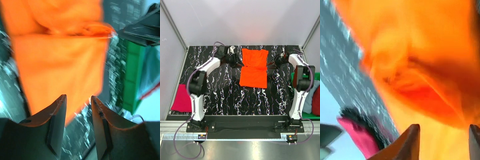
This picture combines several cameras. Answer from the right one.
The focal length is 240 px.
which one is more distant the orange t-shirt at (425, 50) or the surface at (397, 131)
surface at (397, 131)

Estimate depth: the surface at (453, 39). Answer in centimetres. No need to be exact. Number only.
17

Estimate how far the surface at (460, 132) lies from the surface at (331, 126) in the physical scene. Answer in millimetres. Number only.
179

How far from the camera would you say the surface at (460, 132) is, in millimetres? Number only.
228

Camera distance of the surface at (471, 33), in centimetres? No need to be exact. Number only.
15

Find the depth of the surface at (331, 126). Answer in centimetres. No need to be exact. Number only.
33

